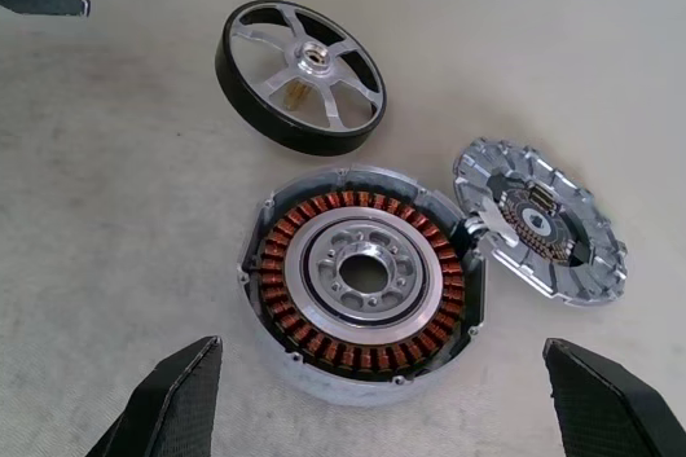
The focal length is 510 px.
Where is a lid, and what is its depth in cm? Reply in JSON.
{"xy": [540, 223], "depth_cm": 23.7}
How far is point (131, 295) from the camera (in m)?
0.192
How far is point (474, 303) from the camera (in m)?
0.191
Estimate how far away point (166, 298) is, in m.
0.194
